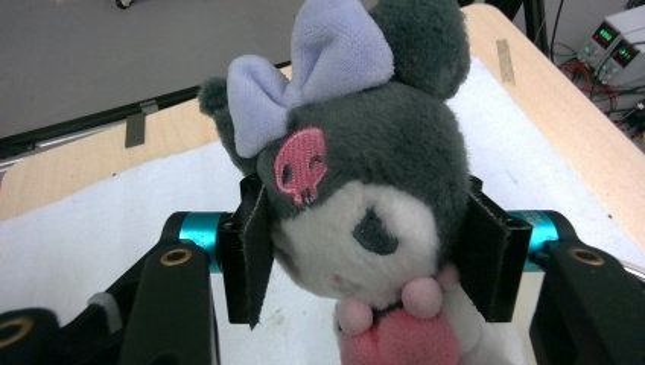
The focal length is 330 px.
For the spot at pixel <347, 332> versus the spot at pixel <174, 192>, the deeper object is the spot at pixel <174, 192>.
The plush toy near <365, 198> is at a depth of 0.06 metres.
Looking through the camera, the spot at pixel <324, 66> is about 0.06 metres away.
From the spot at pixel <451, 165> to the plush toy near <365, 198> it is 0.02 metres.
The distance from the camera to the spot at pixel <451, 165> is 0.06 metres.
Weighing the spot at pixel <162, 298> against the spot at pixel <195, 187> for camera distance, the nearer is the spot at pixel <162, 298>.
